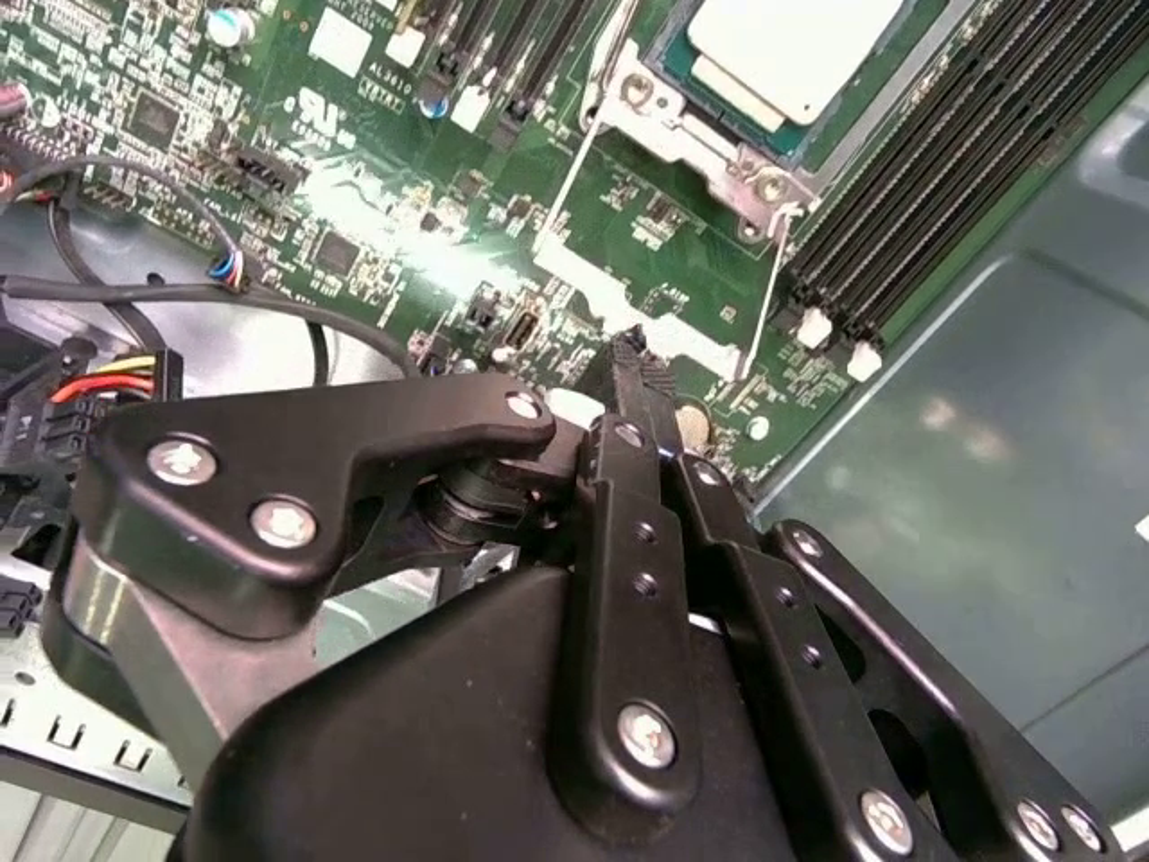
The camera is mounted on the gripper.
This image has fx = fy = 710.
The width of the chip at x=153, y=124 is 0.5 inches.
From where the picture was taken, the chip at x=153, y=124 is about 7.7 inches away.
